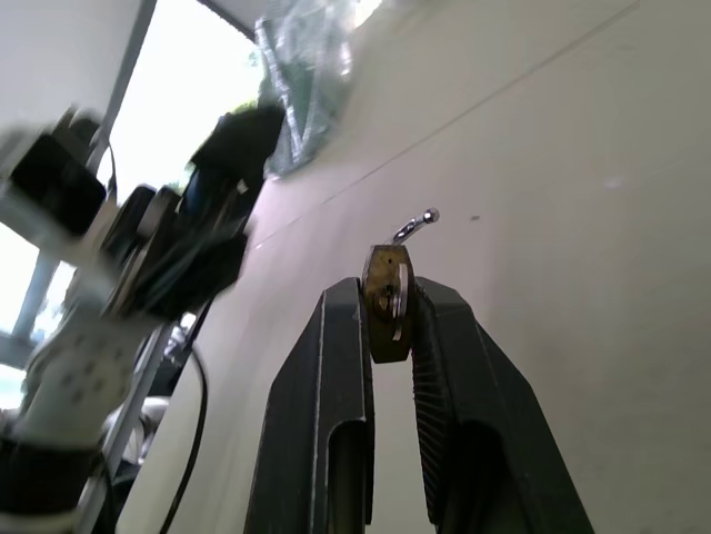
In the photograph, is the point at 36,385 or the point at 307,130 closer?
the point at 36,385

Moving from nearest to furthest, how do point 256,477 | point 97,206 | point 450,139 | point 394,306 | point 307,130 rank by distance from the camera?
point 256,477 < point 394,306 < point 97,206 < point 450,139 < point 307,130

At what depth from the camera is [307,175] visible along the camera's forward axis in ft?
1.733

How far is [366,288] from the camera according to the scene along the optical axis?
0.302 ft

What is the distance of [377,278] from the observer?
9.3 centimetres

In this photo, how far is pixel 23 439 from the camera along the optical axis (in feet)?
0.741

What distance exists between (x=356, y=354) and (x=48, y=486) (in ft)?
0.826

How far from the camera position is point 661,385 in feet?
0.402

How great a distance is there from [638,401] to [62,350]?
0.261 m

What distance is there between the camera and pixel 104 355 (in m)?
0.244

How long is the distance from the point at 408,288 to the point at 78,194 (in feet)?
0.586

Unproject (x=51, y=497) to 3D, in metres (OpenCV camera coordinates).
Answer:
(-0.160, 0.124, 0.234)

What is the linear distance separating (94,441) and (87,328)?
0.065 metres

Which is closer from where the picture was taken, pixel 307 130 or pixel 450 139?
pixel 450 139

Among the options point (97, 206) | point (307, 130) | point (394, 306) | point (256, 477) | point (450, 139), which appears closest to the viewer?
point (256, 477)

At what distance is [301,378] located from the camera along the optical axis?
0.217 ft

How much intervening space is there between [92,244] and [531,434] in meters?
0.204

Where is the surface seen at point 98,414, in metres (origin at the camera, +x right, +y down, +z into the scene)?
(-0.141, 0.083, 0.244)

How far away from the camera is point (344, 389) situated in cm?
6.3

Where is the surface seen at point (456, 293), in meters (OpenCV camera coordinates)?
(0.020, 0.005, 0.084)

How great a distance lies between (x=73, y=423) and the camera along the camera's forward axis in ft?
0.776

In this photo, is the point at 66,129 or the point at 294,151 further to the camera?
the point at 294,151

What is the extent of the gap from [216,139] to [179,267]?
64 mm
